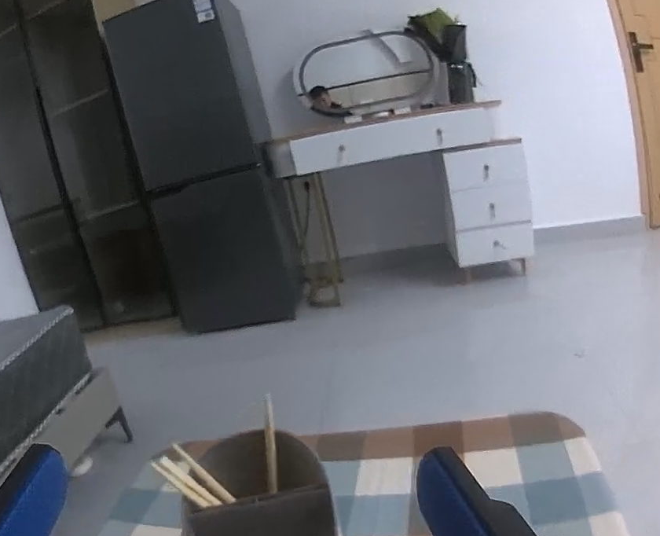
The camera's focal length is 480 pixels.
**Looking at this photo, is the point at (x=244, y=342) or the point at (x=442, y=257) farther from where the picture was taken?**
the point at (x=442, y=257)

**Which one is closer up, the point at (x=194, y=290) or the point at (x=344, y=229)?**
the point at (x=194, y=290)

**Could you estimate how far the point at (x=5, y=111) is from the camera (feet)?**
~6.0 feet

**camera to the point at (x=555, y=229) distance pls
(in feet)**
~7.6 feet

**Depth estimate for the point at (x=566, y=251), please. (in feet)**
~7.2 feet

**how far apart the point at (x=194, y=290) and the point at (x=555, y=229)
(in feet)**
~5.9 feet

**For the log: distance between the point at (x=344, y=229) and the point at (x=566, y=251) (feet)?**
~3.7 feet

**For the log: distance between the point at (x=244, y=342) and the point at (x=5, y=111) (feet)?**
~5.2 feet

